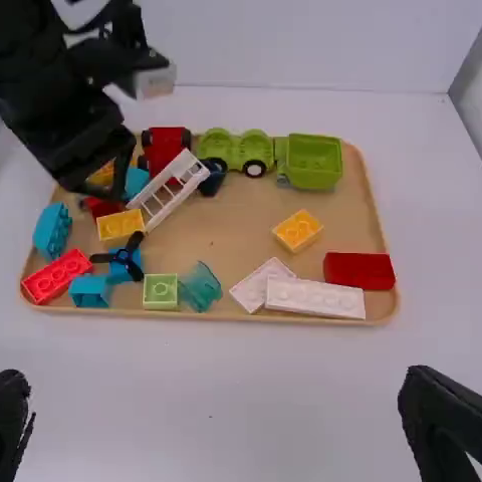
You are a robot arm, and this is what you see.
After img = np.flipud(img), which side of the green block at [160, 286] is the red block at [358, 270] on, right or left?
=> right
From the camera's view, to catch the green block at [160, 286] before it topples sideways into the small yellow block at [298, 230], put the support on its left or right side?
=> right
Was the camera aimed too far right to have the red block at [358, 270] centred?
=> no
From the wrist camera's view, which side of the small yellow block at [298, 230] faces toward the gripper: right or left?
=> left
